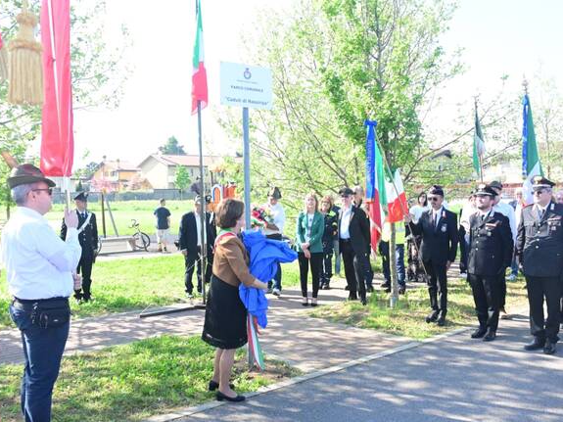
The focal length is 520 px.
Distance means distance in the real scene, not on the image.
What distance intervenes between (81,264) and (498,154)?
32.8 ft

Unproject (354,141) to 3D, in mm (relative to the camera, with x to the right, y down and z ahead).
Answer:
(1366, -1293, 9642)

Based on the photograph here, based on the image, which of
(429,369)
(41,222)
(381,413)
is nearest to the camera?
(41,222)

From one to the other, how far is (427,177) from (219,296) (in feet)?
29.6

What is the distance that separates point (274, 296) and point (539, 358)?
5.47 m

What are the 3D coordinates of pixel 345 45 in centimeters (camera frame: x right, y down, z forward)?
(120, -312, 976)

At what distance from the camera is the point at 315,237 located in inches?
379

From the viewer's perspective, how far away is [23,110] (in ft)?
31.8

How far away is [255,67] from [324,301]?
5.21m

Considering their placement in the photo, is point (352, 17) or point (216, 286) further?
point (352, 17)

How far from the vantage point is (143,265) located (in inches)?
621

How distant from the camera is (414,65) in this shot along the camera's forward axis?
39.6ft

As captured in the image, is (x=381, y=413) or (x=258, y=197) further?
(x=258, y=197)

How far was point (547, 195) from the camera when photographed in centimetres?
678

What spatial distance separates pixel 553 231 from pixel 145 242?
57.7 feet

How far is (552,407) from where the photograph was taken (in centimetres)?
481

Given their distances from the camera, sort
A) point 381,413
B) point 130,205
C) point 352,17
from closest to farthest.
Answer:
point 381,413 → point 352,17 → point 130,205

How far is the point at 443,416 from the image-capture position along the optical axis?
4681 millimetres

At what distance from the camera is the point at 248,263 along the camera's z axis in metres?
5.38

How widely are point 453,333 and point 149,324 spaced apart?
478 centimetres

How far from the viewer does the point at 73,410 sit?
196 inches

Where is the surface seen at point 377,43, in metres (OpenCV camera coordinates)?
(1.96, -3.43, 10.61)

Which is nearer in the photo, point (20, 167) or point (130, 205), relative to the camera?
point (20, 167)
